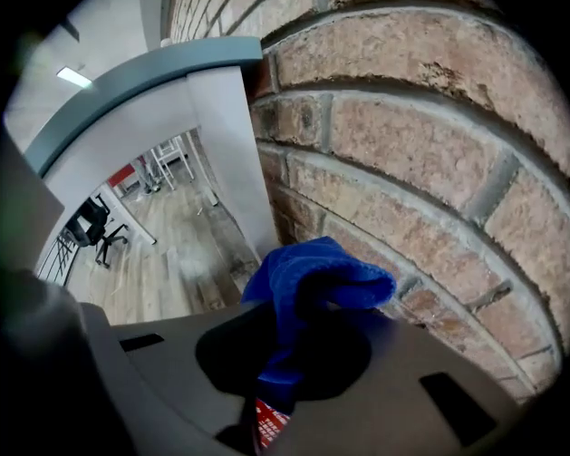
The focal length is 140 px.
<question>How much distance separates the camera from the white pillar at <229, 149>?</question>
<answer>About 12.8 cm</answer>
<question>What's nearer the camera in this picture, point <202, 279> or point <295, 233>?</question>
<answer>Point <295, 233></answer>
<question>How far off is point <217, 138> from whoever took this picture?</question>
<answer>About 11.4 cm</answer>
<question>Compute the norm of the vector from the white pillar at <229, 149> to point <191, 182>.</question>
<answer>About 215.1 cm</answer>
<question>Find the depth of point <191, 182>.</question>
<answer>About 173.6 cm</answer>
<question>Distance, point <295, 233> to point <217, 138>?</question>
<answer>About 19.2 cm</answer>
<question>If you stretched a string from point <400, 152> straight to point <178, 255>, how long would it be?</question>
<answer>About 124.1 cm</answer>
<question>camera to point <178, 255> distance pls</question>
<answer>About 88.9 cm</answer>
